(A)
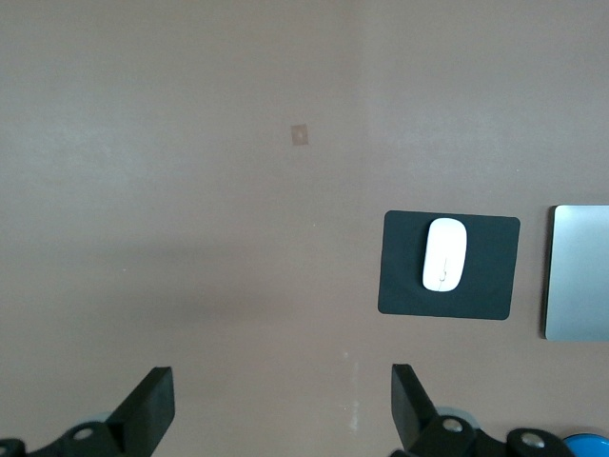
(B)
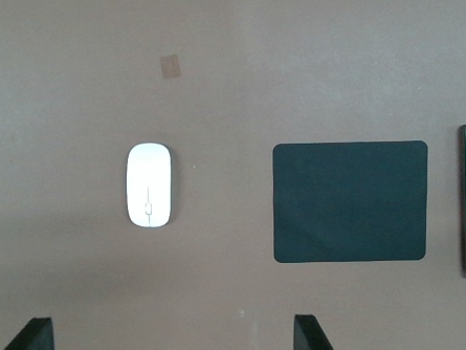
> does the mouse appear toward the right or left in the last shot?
left
